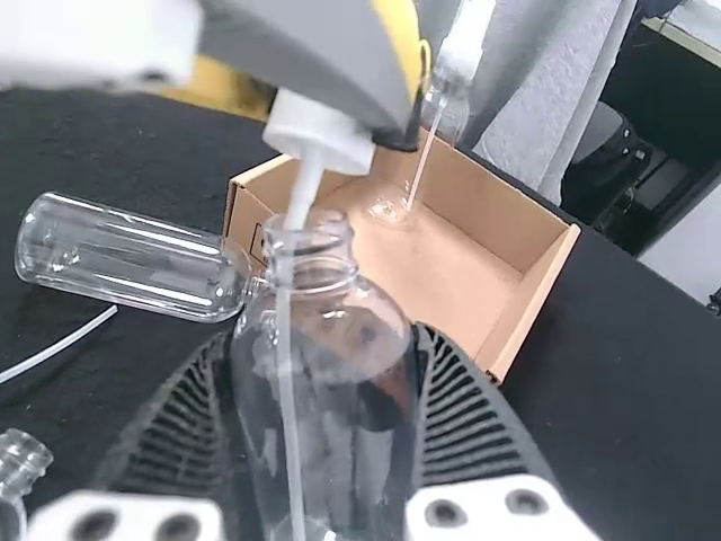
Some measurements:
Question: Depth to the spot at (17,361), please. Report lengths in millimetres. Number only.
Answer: 211

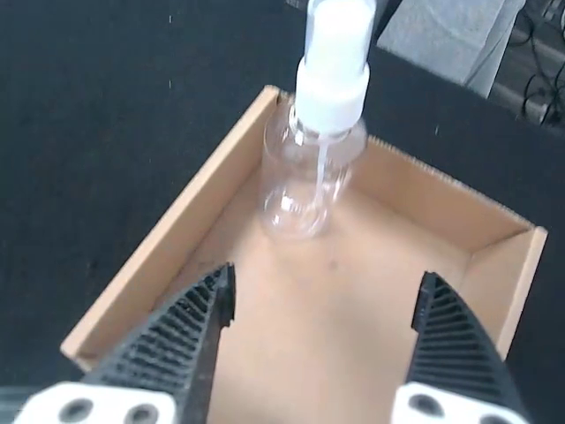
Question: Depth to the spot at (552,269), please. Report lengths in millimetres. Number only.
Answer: 232

